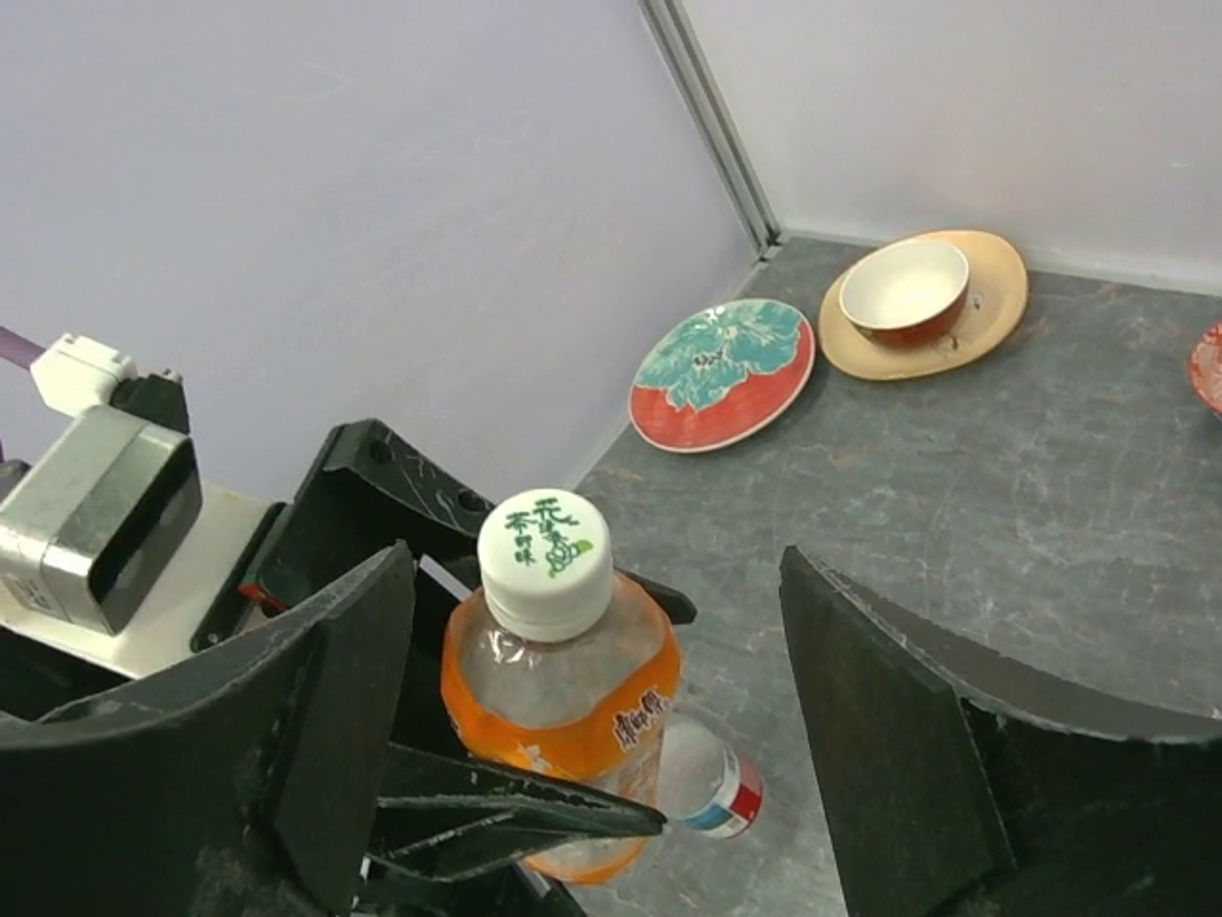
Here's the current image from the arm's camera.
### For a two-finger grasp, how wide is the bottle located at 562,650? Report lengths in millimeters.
Around 66 millimeters, I'd say.

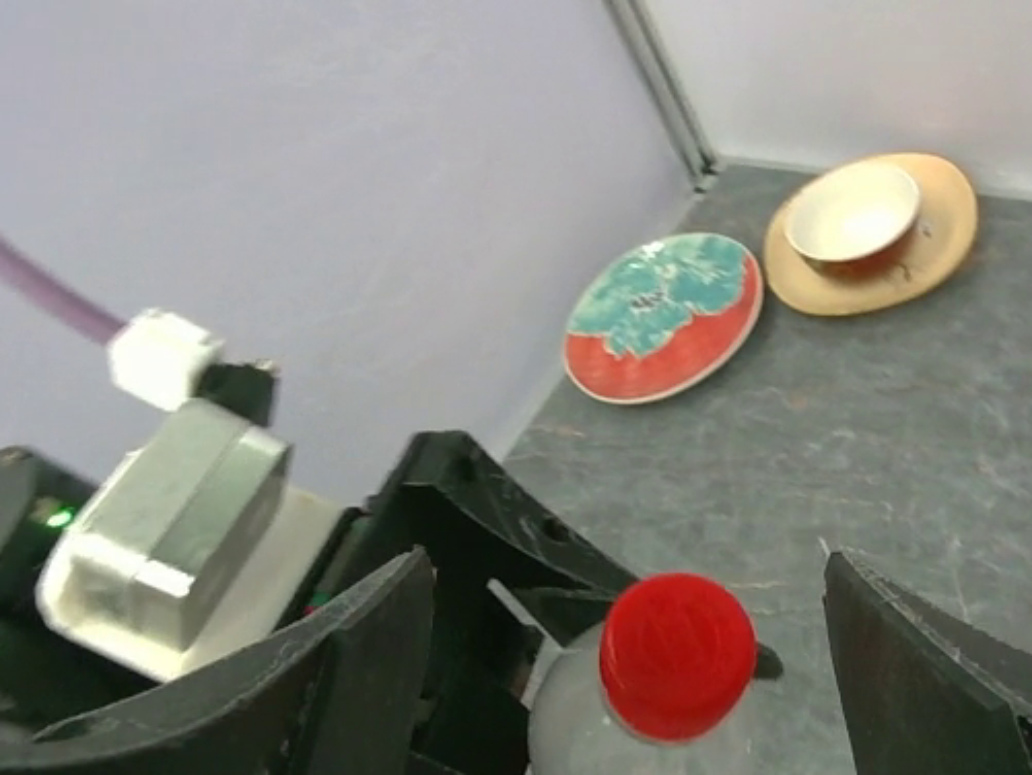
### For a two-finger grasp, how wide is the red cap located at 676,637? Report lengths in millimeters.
Around 31 millimeters, I'd say.

